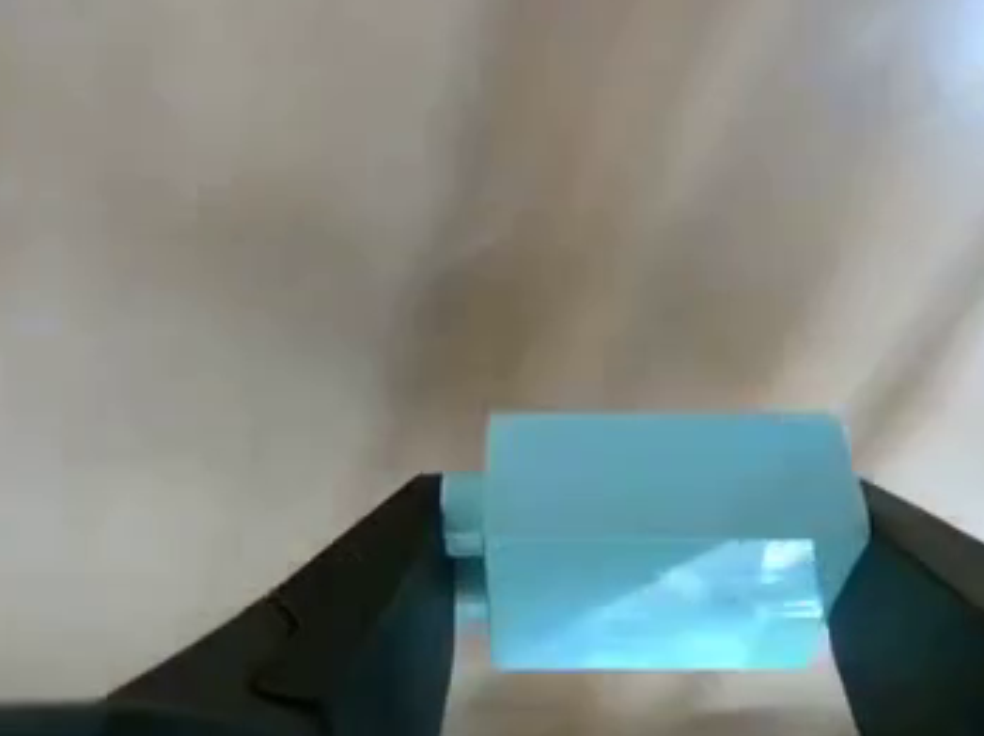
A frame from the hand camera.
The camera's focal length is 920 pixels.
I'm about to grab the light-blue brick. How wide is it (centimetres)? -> 3.6 cm
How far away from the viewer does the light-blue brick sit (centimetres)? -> 8.6 cm
